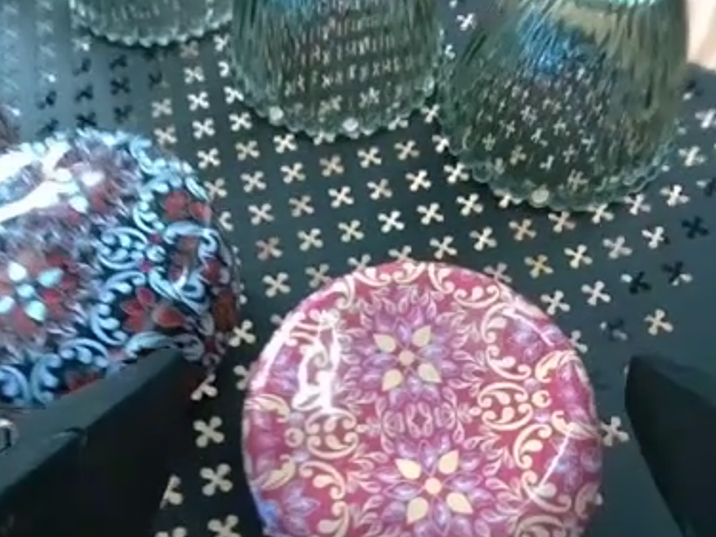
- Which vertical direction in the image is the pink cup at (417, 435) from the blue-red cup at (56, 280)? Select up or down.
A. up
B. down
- B
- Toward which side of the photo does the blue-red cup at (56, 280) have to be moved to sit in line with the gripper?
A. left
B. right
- B
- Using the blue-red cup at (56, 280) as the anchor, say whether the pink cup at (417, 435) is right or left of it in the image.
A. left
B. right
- B
